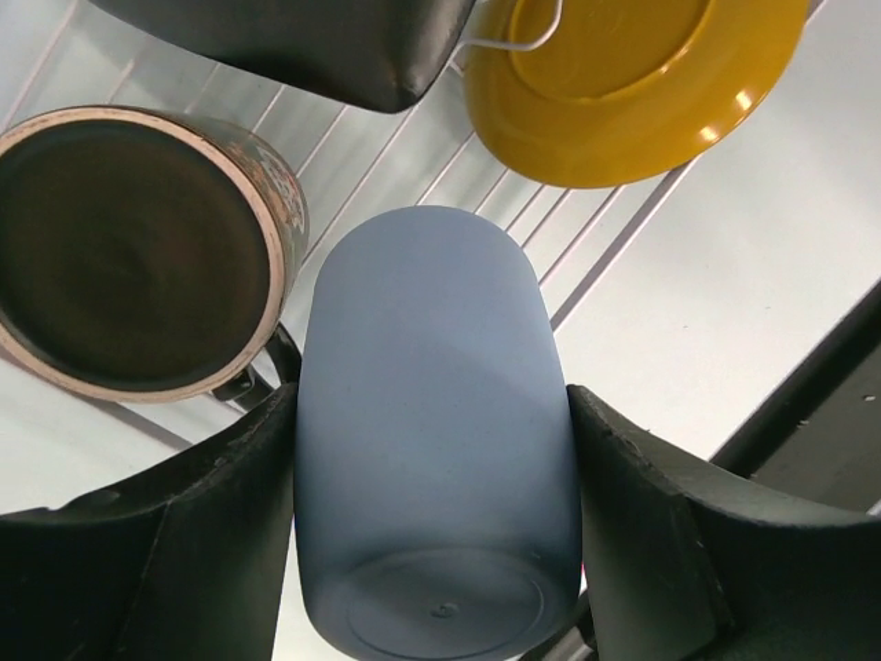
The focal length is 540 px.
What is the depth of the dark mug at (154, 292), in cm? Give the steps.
Actual span ≈ 10.1 cm
Edge pixels: (154, 110), (154, 402)
Span in pixels = 402 - 110 = 292 px
Distance = focal length * actual span / span in pixels = 540 * 10.1 / 292 = 18.7 cm
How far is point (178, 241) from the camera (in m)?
0.186
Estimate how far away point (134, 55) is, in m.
0.270
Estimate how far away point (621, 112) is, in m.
0.223
